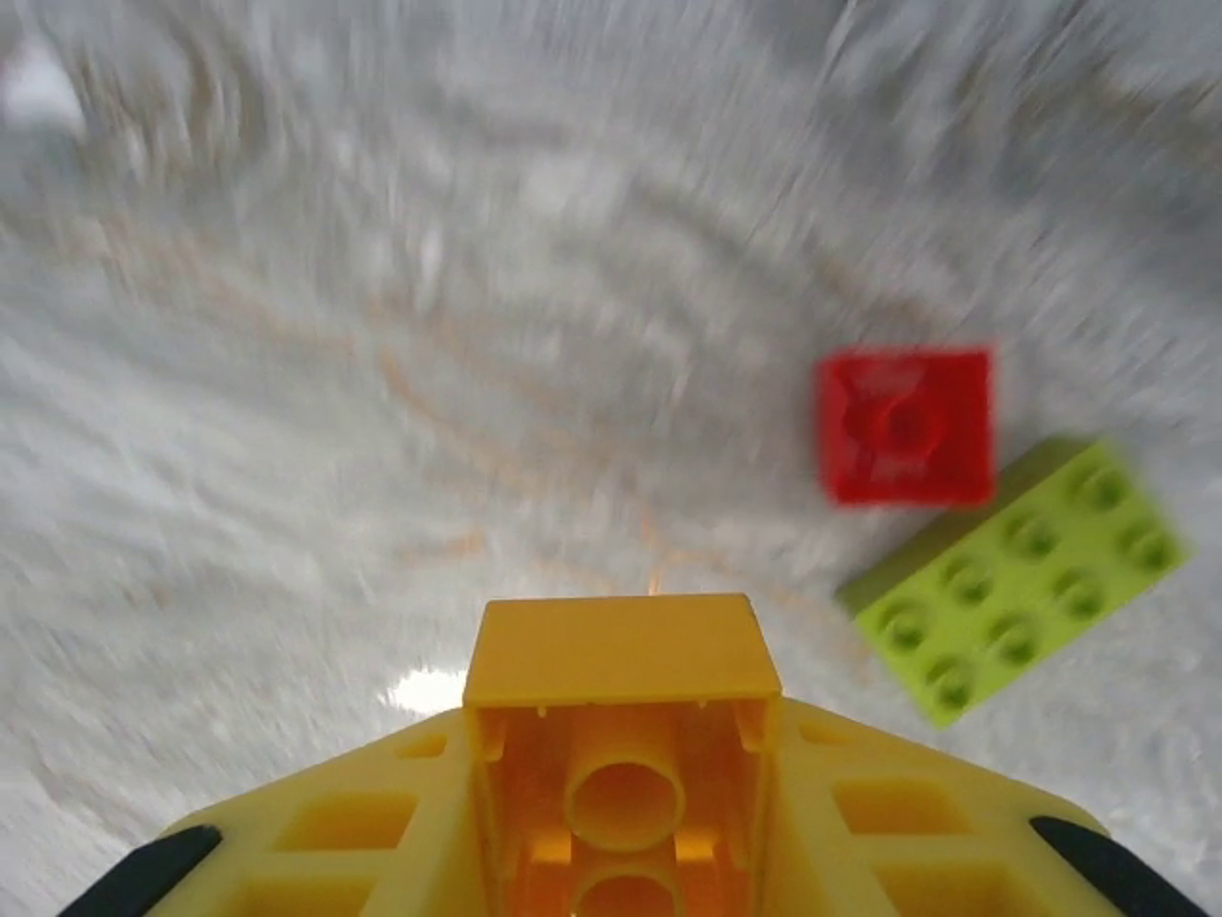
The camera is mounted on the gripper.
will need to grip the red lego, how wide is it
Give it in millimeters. Around 33 mm
